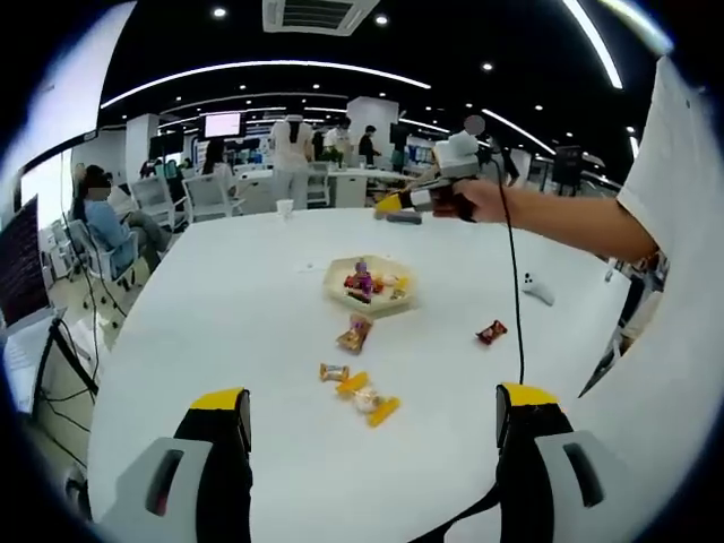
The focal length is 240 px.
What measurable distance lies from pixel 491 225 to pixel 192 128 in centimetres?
648.0

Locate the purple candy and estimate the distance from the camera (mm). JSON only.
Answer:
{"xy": [362, 275], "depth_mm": 522}

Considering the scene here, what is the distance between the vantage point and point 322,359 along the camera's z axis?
0.351 meters

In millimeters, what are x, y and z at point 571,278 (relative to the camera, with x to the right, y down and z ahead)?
(822, 3, 712)

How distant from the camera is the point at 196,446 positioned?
0.158 feet

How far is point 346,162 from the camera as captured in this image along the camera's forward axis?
3.330m

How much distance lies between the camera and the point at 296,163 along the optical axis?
2.020 metres

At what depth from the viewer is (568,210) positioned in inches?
9.96

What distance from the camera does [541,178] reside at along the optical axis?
421.3 centimetres

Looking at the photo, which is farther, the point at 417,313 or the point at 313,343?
the point at 417,313

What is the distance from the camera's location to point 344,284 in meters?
0.521

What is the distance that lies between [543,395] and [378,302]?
382 mm

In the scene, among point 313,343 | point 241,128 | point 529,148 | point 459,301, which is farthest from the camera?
point 529,148

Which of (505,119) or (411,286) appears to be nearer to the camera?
(411,286)

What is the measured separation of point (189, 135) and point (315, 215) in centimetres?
578.0

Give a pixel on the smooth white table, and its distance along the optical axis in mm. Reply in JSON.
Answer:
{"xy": [204, 328], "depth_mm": 363}

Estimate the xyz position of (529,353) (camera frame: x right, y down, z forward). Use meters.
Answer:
(0.317, 0.148, 0.377)

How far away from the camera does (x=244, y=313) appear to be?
416 mm

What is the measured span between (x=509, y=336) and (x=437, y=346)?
0.174m
